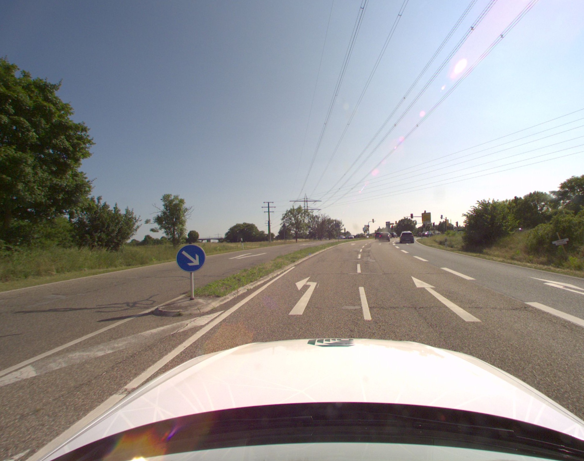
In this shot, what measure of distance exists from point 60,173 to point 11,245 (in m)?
3.71

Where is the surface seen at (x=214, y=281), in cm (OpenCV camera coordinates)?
(-219, 148, 860)

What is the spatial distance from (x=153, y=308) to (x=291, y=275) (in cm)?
492

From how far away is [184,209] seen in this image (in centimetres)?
2664

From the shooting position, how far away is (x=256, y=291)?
7.75 metres

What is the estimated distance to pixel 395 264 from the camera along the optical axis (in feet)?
42.3

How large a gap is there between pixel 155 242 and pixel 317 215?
150 feet

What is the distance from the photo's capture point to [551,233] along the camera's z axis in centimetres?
1421

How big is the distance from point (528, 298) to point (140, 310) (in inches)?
329

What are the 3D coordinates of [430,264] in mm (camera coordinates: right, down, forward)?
(6578, 1572, 12452)

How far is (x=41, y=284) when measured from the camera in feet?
35.2

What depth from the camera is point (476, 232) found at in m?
21.5

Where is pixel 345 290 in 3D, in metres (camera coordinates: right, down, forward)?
(1.48, 1.57, 7.30)

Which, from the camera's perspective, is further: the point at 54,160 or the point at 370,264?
the point at 54,160

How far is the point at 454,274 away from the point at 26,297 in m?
12.7

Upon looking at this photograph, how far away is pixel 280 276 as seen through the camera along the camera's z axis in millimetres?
10247

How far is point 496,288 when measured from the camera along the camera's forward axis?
6.80 meters

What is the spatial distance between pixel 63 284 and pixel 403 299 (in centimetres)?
1101

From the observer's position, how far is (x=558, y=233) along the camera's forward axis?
11931mm

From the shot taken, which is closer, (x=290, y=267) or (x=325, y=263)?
(x=290, y=267)

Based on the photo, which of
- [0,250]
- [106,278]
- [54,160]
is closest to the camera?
[106,278]

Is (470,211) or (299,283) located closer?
(299,283)

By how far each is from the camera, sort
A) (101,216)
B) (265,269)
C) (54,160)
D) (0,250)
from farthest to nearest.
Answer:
(101,216) > (54,160) > (0,250) > (265,269)
